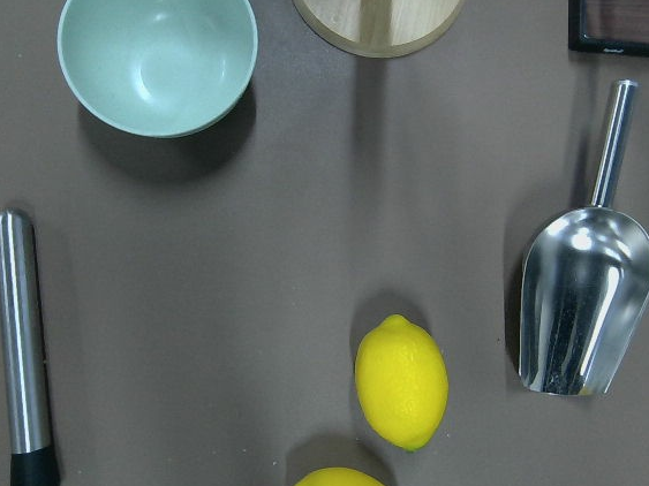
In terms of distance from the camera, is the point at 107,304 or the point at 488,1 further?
the point at 488,1

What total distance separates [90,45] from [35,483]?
1.013 ft

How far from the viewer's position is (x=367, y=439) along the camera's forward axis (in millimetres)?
409

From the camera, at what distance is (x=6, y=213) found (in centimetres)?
38.6

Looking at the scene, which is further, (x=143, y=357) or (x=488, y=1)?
(x=488, y=1)

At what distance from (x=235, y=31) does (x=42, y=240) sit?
0.21 metres

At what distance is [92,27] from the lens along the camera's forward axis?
378 mm

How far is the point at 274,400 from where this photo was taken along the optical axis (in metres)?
0.41

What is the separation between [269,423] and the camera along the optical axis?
40.6 centimetres

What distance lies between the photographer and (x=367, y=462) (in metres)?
0.41

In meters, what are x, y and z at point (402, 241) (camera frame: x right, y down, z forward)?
(0.062, -0.001, 0.420)

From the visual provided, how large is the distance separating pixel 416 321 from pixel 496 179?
0.432 feet

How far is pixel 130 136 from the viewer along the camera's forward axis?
0.41m

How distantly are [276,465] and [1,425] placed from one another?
20.3 centimetres

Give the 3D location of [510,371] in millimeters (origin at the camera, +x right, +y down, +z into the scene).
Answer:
(145, 101, 418)

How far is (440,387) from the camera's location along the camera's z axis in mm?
360

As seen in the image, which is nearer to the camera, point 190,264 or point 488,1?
point 190,264

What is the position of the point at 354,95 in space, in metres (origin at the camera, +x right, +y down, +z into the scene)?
(0.024, -0.119, 0.425)

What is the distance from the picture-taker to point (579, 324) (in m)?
0.40

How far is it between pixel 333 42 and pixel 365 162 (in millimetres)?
101

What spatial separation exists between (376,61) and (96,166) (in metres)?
0.23
